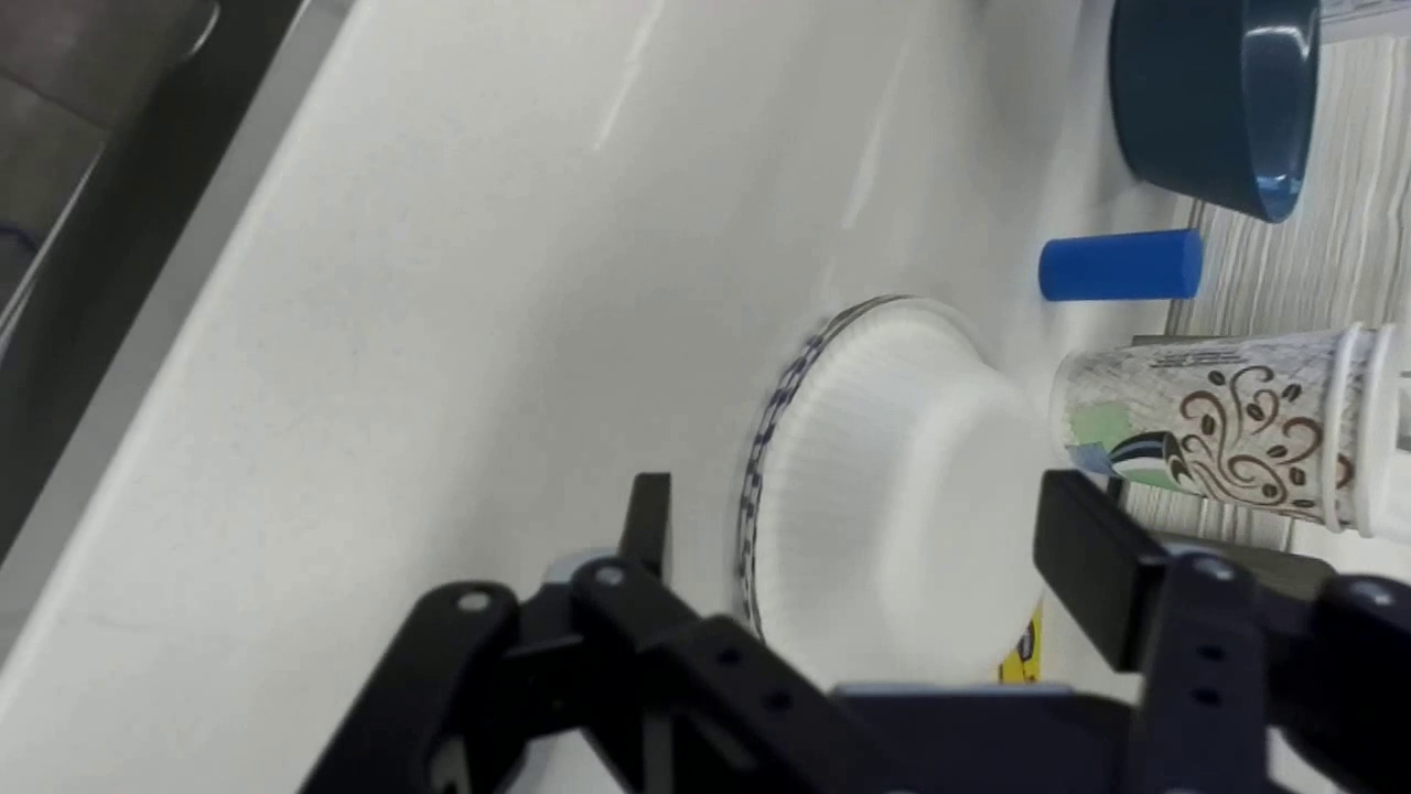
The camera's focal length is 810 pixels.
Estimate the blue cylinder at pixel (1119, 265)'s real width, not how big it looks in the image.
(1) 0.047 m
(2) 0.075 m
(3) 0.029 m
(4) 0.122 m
3
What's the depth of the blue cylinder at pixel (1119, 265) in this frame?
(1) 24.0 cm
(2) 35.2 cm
2
